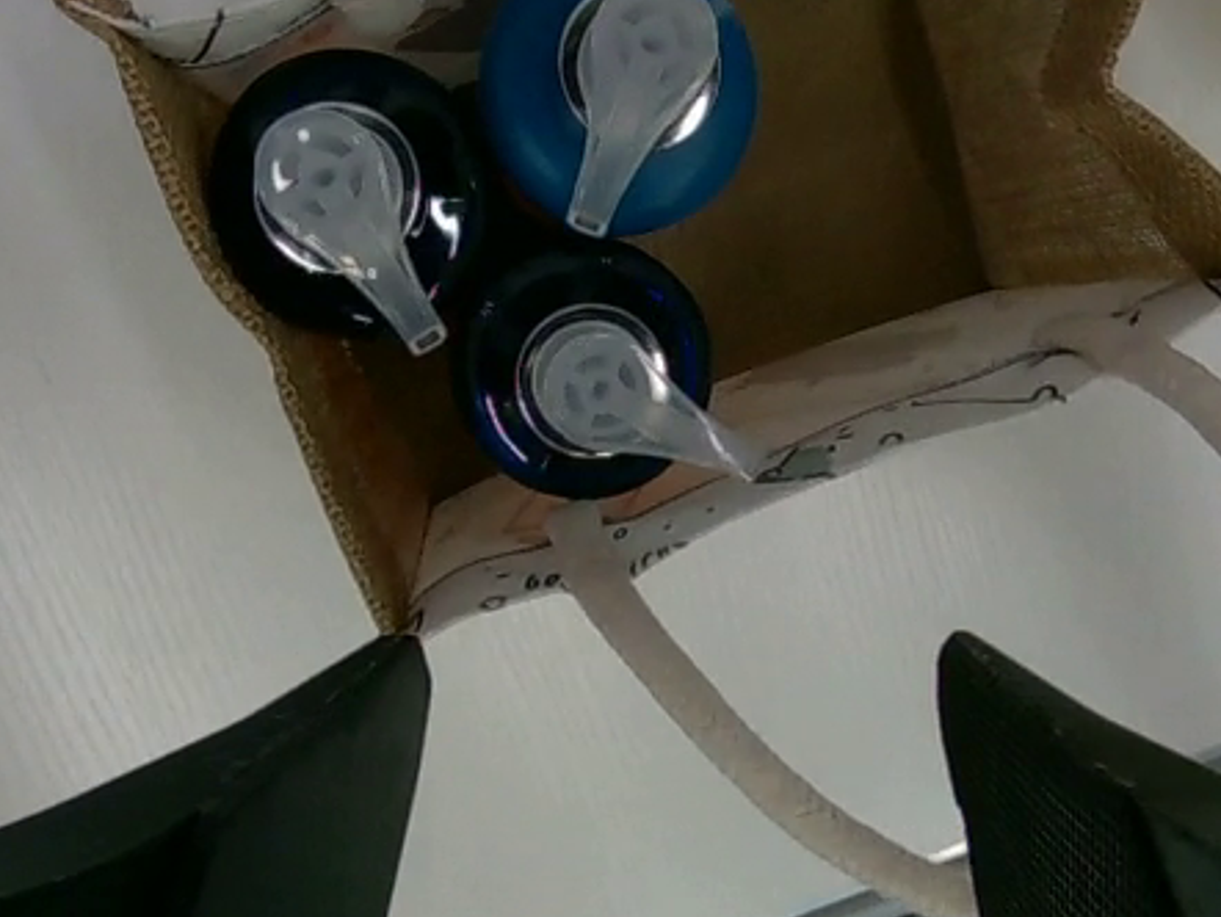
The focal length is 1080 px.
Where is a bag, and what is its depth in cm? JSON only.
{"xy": [1067, 225], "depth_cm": 27.9}
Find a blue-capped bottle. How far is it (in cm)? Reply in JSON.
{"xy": [617, 73], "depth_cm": 16.8}
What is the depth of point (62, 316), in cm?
32.8
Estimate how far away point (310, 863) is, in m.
0.11
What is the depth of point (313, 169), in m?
0.17
